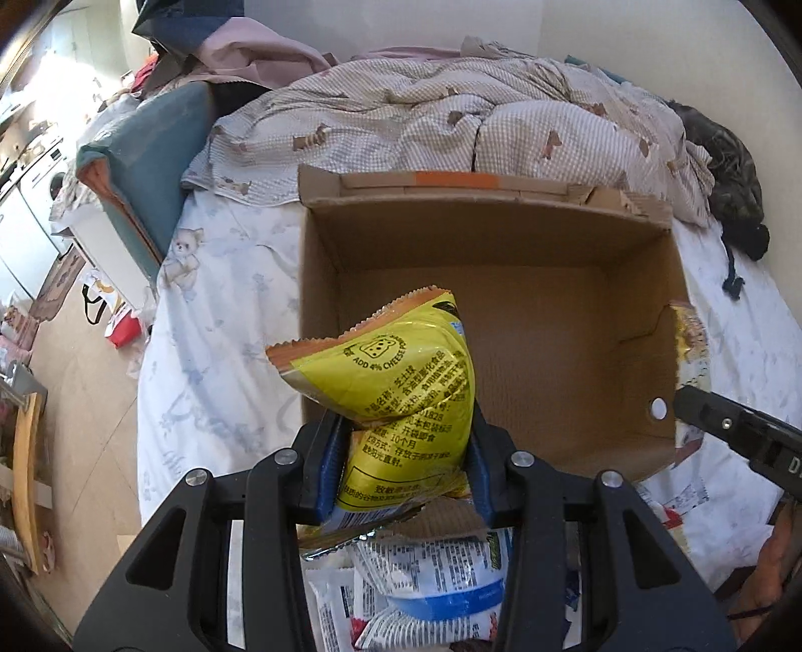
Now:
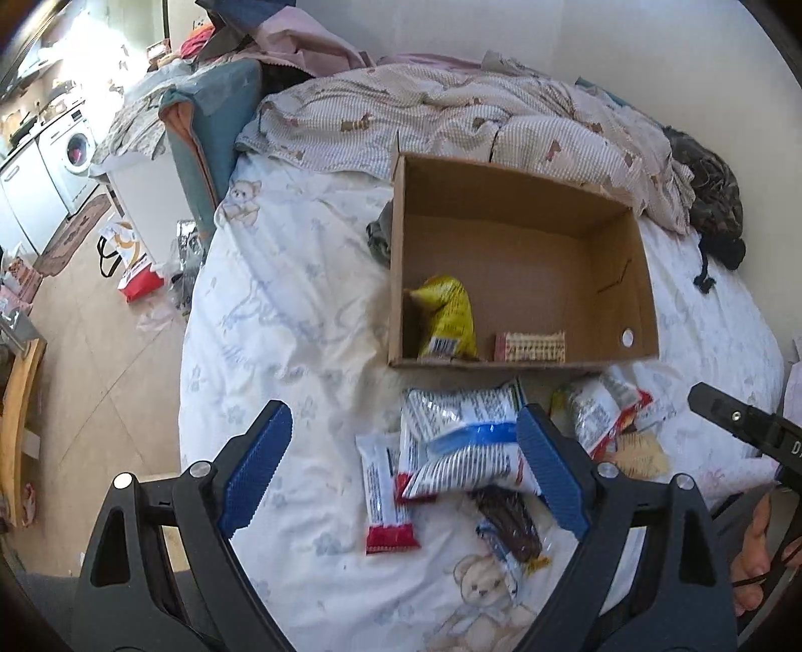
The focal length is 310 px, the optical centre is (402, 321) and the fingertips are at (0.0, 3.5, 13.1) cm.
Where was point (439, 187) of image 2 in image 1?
[380, 234]
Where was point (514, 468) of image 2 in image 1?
[484, 633]
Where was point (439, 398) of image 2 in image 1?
[392, 553]
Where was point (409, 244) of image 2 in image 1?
[353, 318]
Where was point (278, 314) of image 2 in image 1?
[209, 420]
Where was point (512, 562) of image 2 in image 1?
out of view
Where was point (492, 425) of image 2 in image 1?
[457, 595]
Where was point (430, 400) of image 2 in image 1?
[380, 555]
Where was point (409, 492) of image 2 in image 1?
[362, 643]
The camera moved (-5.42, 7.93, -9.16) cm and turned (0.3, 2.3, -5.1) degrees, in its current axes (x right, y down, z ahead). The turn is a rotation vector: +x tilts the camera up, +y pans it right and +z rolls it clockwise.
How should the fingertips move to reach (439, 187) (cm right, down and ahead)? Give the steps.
Match in image 1: (380, 234)
Lens distortion: small
With the camera's turn undone = (380, 234) rotated by (-0.3, -2.3, 5.1) degrees = (375, 233)
Parallax in x = 375 − 439 = -64 px
Pixels from centre = 375 − 402 = -27 px
Depth = (focal length × move right − pixels from centre × move ahead) ÷ parallax = (310 × (-5.42) − (-27) × (-9.16)) ÷ (-64) = (-1680.2 − 247.32) ÷ (-64) = -1927.52 ÷ (-64) = 30.1 cm
Right of the camera ≈ 3.8 cm
Down from the camera ≈ -14.0 cm
From the fingertips = (right, down, depth) − fingertips = (3.8, -14.0, 30.1) − (0.0, 3.5, 13.1) = (3.8, -17.5, 17.0) cm
Is that point where the fingertips would close? no
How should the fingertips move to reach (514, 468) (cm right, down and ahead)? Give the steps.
Match in image 1: (484, 633)
Lens distortion: too large to triangulate
Depth by eye ≈ 19.6 cm
Right of the camera ≈ 8.1 cm
Down from the camera ≈ 10.6 cm
From the fingertips = (right, down, depth) − fingertips = (8.1, 10.6, 19.6) − (0.0, 3.5, 13.1) = (8.1, 7.1, 6.5) cm
Is that point where the fingertips would close? no
